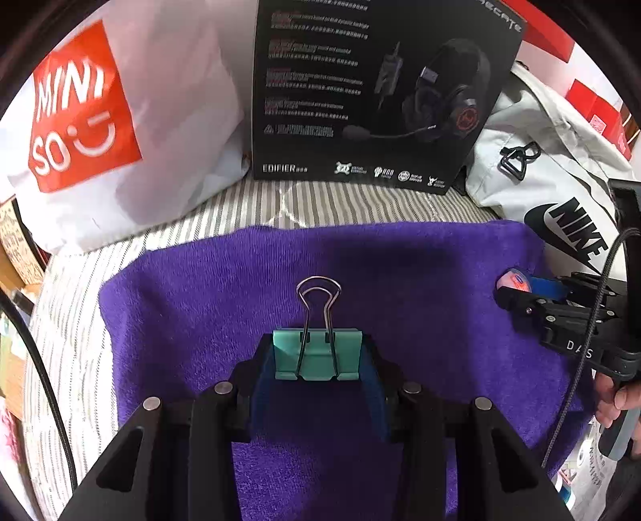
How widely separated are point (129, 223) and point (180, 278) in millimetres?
75

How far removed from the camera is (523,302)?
13.5cm

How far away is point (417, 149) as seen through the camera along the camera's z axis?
0.188 m

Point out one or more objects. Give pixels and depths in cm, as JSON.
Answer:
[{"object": "purple towel", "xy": [401, 273], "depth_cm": 15.8}, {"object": "teal binder clip", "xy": [317, 353], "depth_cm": 11.1}]

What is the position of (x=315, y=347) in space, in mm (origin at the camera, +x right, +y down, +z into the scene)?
(-1, 32, 111)

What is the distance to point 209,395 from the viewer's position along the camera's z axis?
0.067m

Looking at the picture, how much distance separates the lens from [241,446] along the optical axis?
0.099 m

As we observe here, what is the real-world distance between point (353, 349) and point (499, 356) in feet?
0.413

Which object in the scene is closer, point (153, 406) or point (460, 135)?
point (153, 406)

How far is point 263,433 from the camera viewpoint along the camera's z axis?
10.4 cm

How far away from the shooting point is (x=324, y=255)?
0.138 metres

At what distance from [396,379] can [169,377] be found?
10.5 centimetres

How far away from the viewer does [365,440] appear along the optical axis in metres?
0.107

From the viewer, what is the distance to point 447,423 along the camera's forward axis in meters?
0.060

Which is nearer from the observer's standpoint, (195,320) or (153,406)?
(153,406)

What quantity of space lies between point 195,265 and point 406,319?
128 mm

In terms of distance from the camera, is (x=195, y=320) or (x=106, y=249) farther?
(x=106, y=249)

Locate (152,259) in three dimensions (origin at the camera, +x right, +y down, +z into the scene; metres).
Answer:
(-0.089, -0.011, 0.111)
